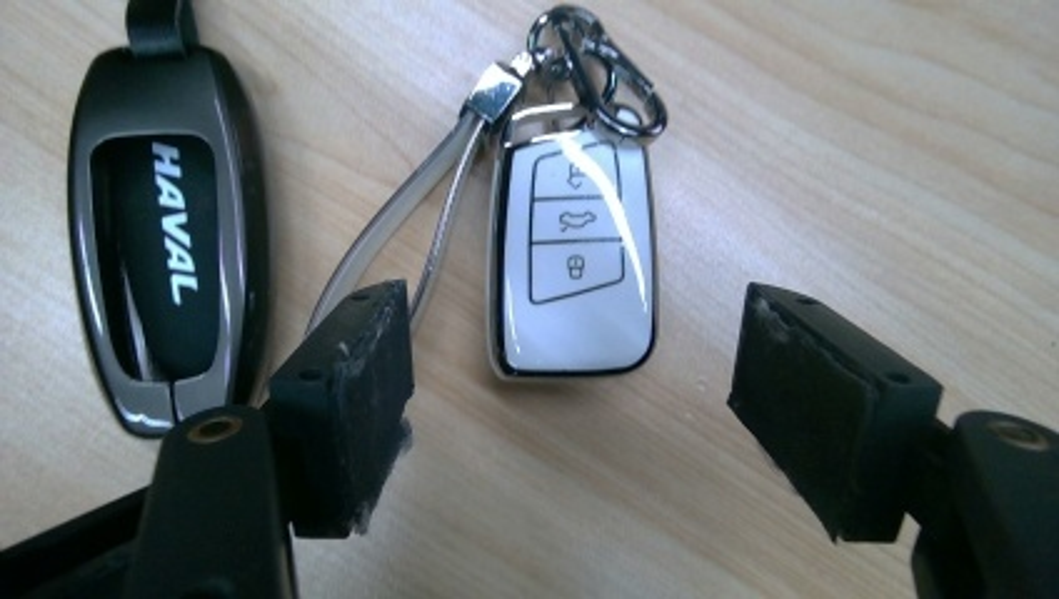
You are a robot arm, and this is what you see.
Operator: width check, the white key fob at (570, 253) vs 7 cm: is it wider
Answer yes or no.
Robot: no
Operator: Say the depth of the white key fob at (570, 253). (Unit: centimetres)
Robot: Depth: 12.6 cm.
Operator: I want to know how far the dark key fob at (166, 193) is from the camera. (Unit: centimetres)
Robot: The camera is 11.8 cm from the dark key fob at (166, 193).
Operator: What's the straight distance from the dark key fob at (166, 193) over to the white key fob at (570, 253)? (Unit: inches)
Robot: That's roughly 3.6 in.
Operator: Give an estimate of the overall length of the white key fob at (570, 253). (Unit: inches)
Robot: Approximately 2.3 in.
